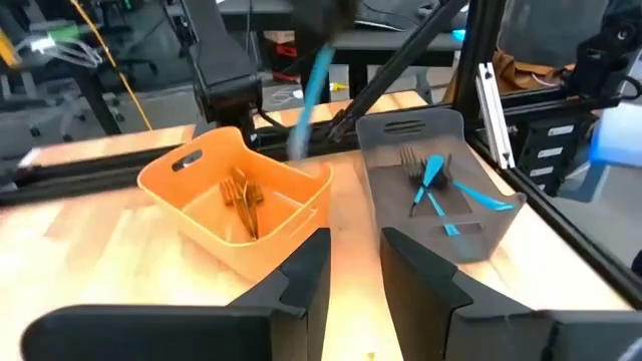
The blue handle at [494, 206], as compared with the orange container at [182, 178], is found further to the right in the image.
Along the image's vertical axis, the blue handle is displaced from the grey container at [426, 129] in this direction: down.
Moving the orange container at [182, 178] over to the grey container at [426, 129] requires a horizontal shift in the frame to the right.
toward the blue handle, the camera-relative depth direction for the grey container at [426, 129]: closer
